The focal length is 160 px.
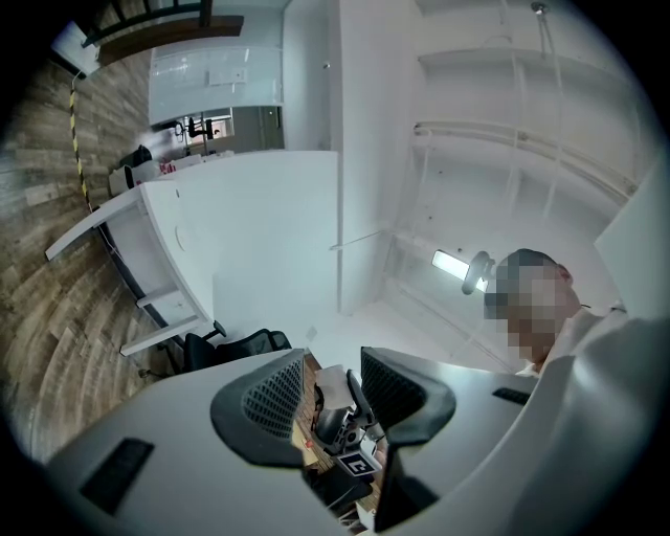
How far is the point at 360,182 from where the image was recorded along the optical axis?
1.688m

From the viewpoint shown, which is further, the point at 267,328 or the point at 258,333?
the point at 267,328

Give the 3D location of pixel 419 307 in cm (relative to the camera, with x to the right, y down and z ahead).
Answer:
(142.5, 65.7, 249.5)

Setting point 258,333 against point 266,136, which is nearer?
point 258,333

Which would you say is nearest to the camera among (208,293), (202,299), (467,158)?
(202,299)

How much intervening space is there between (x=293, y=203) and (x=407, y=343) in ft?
8.761

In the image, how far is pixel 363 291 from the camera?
9.043 feet

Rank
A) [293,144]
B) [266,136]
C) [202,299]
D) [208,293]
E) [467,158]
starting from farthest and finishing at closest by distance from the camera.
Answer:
[266,136], [293,144], [467,158], [208,293], [202,299]

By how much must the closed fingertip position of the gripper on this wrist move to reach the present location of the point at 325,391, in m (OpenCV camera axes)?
(-0.029, 0.180, 0.148)

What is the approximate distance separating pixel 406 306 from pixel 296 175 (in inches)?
104.35

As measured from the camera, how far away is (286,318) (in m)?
2.059

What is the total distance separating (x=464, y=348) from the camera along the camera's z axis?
74.90 inches

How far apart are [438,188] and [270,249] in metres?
2.346

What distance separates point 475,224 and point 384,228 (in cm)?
128.2

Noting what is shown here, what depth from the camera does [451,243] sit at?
197.2 cm

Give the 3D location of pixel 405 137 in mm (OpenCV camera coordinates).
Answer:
(950, -1804, 1692)

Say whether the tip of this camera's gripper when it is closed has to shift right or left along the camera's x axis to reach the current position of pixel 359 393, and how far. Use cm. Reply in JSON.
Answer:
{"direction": "right", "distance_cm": 3.4}

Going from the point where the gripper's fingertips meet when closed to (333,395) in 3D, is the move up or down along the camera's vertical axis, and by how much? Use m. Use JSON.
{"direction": "down", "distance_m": 0.185}

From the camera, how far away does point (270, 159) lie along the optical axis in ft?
3.643

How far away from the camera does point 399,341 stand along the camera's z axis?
2.443 meters

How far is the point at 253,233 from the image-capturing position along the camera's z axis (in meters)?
1.332

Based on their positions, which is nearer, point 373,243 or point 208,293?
point 208,293

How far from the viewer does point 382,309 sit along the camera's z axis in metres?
2.969

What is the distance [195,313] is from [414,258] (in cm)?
268.6

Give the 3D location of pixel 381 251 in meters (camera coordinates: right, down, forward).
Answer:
(0.739, -0.283, 2.509)

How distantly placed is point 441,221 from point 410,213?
0.489 metres

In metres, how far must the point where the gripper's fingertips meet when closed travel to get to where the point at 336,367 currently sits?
0.217
